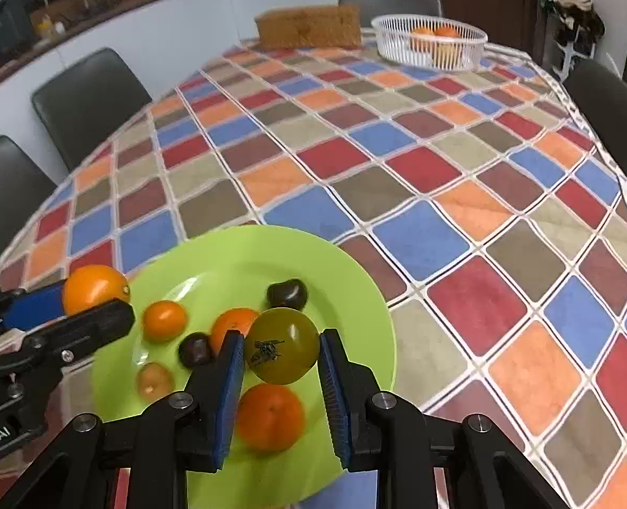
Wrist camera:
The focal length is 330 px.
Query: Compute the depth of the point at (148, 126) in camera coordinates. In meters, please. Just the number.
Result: 0.506
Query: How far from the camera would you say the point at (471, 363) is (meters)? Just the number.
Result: 0.202
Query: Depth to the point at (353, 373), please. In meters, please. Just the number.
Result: 0.095
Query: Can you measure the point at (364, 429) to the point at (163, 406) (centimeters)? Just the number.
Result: 5.2
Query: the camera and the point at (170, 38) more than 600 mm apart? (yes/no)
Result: Yes
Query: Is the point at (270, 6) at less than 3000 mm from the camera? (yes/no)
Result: Yes
